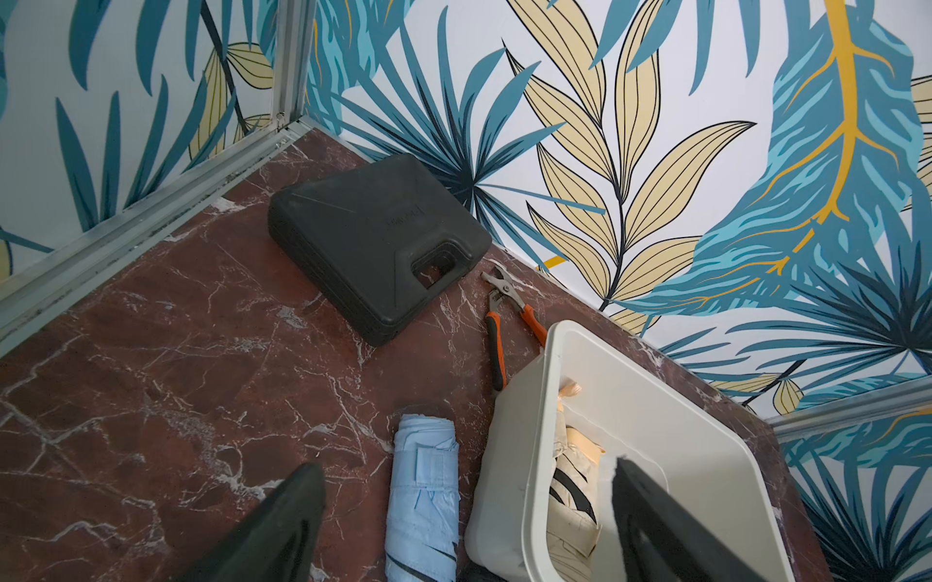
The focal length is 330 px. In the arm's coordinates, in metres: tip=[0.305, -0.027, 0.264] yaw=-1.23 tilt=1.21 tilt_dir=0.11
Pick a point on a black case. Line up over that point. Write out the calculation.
Black case: at (364, 227)
Spot straight below the gripper: (303, 535)
Error right in the image ≈ -0.022 m (measured in the arm's xy plane; from this camera angle, the point appears right of the landing spot)
Error up in the image ≈ 0.269 m
Image right, in the arm's axes = (cos(yaw), sin(yaw)) = (cos(-1.23), sin(-1.23)) = (0.334, -0.942)
Image up, in the arm's axes = (-sin(yaw), cos(yaw)) = (0.942, 0.334)
Move = error right * image right + error up * image up = -0.022 * (0.334, -0.942) + 0.269 * (0.942, 0.334) = (0.246, 0.111) m
Target = tip + move = (0.305, -0.027) + (0.246, 0.111) = (0.551, 0.084) m
Length of the move = sqrt(0.246^2 + 0.111^2) = 0.270 m
Already lined up (within 0.02 m)? 0.270 >= 0.02, so no
